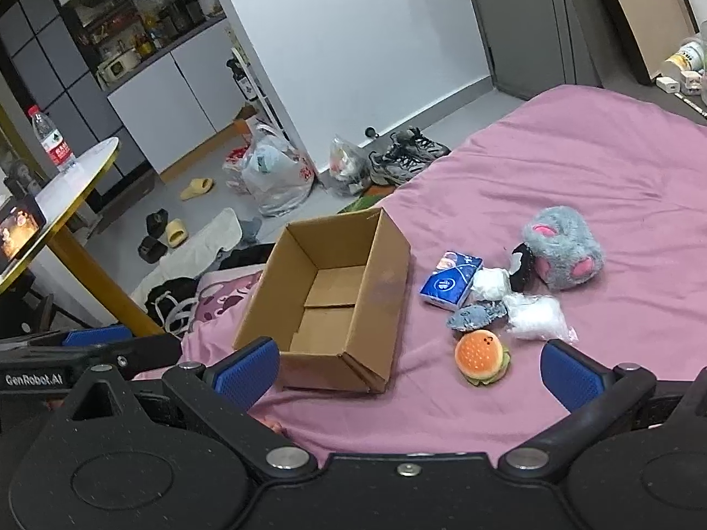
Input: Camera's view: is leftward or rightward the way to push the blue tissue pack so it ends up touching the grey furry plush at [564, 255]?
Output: rightward
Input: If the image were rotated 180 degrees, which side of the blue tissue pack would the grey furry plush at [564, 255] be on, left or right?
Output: left
